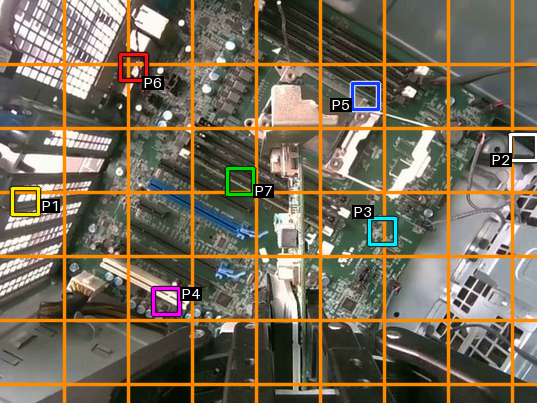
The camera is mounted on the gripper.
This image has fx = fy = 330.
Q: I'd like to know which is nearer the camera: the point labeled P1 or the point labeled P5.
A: the point labeled P1
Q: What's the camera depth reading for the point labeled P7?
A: 11.5 inches
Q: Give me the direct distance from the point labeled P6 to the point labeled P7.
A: 5.1 inches
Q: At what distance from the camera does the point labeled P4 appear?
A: 12.2 inches
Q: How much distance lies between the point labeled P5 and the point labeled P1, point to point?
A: 10.7 inches
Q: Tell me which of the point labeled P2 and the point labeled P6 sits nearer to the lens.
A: the point labeled P6
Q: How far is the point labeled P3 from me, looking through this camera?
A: 12.0 inches
